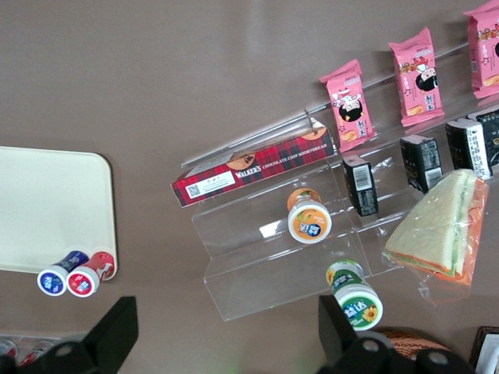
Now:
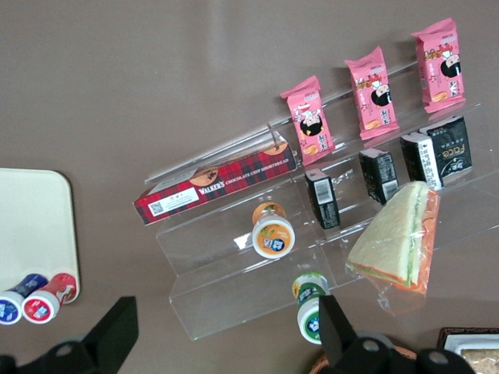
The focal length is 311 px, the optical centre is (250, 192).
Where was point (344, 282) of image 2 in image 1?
[380, 270]
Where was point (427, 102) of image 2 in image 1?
[477, 86]
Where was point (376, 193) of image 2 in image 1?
[417, 181]
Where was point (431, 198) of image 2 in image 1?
[478, 187]
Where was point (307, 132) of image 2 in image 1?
[346, 118]
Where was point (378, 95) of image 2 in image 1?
[424, 79]
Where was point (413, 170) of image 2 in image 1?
[459, 158]
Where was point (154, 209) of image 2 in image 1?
[191, 191]
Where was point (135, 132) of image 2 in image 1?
[173, 117]
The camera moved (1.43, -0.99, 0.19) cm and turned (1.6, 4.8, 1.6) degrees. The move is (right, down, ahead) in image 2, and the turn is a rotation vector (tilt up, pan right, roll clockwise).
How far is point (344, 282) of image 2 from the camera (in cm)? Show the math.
In image 1: (380, 270)
Lens distortion: small
With the camera's turn undone = (380, 270) rotated by (-1.6, -4.8, -1.6) degrees = (353, 274)
Parallax in x = 353 − 344 = 9 px, too small to triangulate
Estimated depth ≈ 44.5 cm
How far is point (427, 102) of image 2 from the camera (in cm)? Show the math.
In image 1: (477, 86)
Lens distortion: small
With the camera's turn undone = (477, 86) rotated by (-1.6, -4.8, -1.6) degrees = (435, 95)
Parallax in x = 435 − 427 = 8 px, too small to triangulate
Estimated depth ≈ 47.5 cm
